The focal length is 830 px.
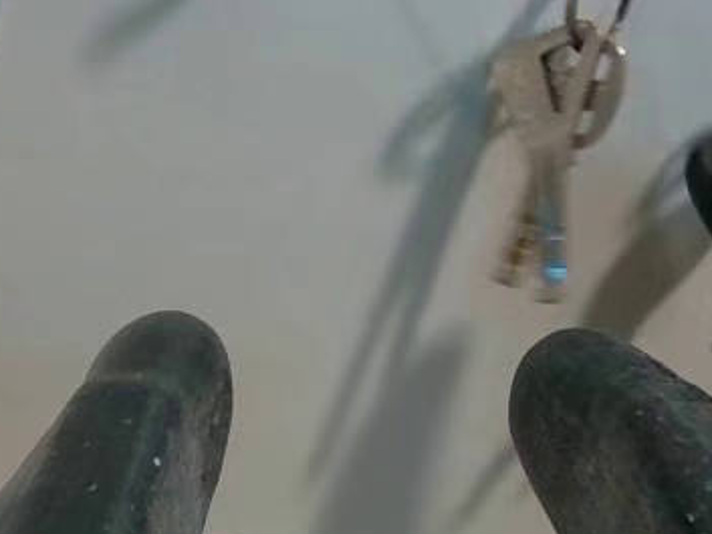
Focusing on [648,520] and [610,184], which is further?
[610,184]

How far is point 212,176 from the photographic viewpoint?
17.0 cm

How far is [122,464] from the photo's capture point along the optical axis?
64 mm

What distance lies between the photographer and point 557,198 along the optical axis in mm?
190

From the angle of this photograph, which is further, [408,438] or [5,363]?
[408,438]

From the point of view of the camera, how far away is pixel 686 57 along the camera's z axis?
0.185m

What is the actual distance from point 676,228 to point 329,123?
0.089 meters

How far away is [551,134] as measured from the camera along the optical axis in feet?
0.603

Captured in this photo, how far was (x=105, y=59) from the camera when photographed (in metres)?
0.158

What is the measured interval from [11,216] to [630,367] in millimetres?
126

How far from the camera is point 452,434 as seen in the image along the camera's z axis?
209 millimetres

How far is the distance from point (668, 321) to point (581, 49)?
7.4cm

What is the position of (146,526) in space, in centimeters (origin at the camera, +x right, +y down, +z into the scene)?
(-1.6, 2.0, 6.2)

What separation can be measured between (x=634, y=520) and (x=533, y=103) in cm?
12.2

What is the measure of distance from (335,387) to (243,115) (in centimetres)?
6.8

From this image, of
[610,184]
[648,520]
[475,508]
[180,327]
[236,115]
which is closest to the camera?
[648,520]

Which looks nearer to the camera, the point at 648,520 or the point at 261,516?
the point at 648,520

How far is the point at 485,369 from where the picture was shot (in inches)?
8.01

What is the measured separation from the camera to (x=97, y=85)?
0.522ft

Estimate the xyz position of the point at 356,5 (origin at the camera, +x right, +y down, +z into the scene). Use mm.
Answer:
(0, -52, 165)

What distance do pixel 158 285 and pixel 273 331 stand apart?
0.028 meters

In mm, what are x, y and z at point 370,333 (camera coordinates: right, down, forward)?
(3, 15, 192)

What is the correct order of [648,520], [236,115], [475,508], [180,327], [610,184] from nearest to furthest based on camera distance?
[648,520]
[180,327]
[236,115]
[610,184]
[475,508]
